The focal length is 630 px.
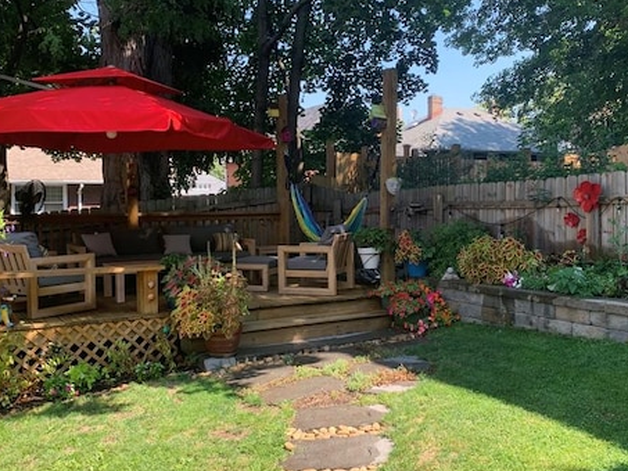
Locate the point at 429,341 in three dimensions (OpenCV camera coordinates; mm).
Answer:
(1103, 1013, 5991)

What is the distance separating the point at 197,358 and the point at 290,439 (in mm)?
2125

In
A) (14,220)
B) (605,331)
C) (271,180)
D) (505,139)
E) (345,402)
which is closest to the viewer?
(345,402)

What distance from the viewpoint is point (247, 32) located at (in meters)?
12.3

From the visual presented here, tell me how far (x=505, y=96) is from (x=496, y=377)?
1192 centimetres

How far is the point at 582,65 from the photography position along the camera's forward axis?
12.6 meters

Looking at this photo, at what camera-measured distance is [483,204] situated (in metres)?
7.66

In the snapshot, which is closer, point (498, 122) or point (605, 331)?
point (605, 331)

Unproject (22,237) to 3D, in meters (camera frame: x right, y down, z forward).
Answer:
(-3.00, 0.02, 6.60)

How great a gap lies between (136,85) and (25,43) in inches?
247

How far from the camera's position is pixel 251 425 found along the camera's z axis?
13.4 ft

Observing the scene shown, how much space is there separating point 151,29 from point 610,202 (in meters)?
7.11

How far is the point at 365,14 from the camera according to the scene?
11.1 meters

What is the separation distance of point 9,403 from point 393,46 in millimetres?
9861

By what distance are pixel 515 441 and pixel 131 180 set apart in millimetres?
6811

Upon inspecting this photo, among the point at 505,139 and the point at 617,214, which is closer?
the point at 617,214

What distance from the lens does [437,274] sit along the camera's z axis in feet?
23.5

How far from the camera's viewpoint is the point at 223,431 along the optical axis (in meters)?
4.02

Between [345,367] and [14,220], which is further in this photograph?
[14,220]

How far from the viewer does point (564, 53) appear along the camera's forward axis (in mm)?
12843

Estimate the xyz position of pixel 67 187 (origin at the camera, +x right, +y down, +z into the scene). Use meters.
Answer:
(-10.10, -1.97, 26.09)

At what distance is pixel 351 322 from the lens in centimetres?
657

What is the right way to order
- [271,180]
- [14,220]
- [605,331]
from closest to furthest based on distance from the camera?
1. [605,331]
2. [14,220]
3. [271,180]
